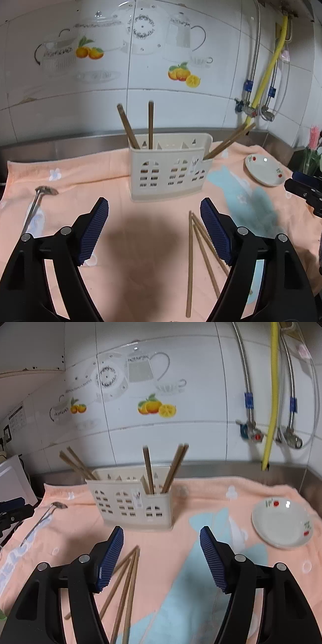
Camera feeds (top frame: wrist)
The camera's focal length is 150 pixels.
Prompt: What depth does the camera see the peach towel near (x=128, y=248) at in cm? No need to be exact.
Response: ~25 centimetres

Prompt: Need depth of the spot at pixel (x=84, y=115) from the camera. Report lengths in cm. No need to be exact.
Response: ~33 centimetres

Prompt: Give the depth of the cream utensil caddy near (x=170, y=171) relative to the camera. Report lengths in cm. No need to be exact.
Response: ~31 centimetres

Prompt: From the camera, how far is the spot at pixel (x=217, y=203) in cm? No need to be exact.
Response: ~37 centimetres

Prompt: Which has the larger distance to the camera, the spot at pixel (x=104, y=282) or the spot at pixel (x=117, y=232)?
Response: The spot at pixel (x=117, y=232)

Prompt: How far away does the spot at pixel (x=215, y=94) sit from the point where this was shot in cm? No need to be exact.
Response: ~42 centimetres

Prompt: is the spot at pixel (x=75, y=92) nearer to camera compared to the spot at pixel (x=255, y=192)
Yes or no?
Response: Yes

